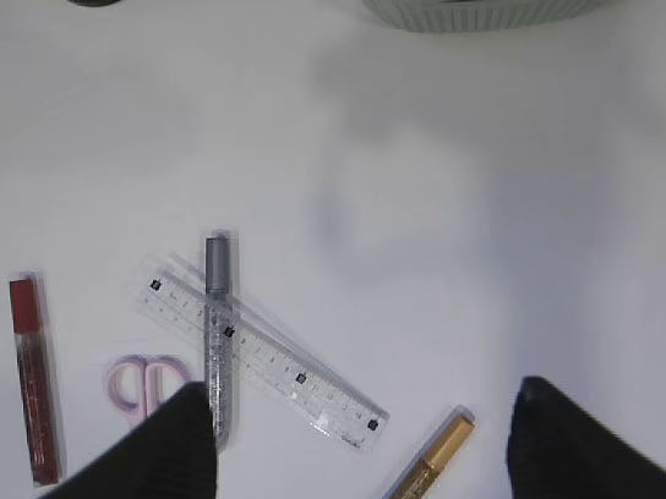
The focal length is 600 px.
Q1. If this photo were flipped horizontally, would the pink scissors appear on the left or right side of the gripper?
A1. right

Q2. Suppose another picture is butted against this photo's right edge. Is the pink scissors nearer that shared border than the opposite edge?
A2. no

